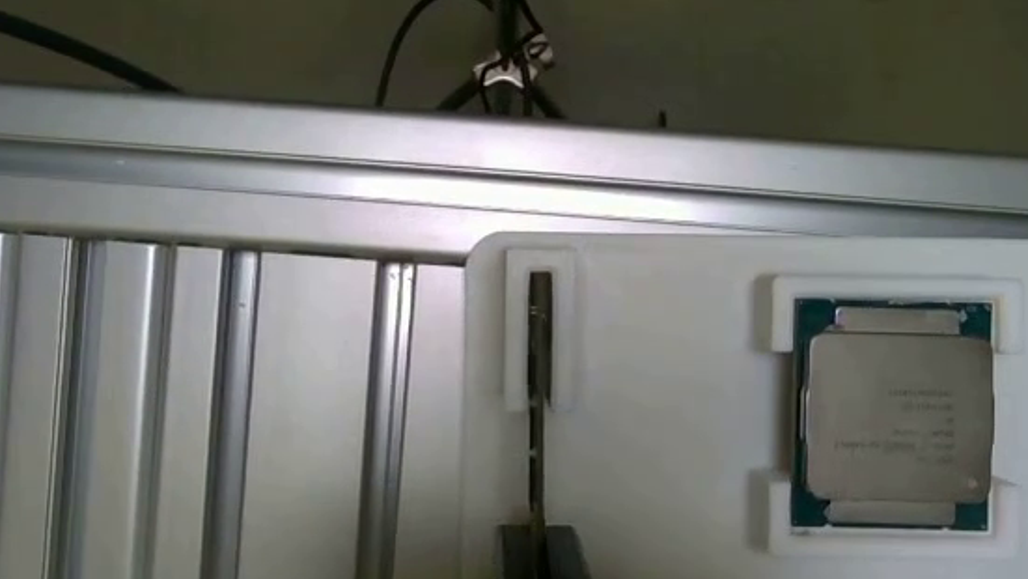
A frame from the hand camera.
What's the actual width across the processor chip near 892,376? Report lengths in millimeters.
44 millimeters
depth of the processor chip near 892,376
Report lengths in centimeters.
16.5 centimeters
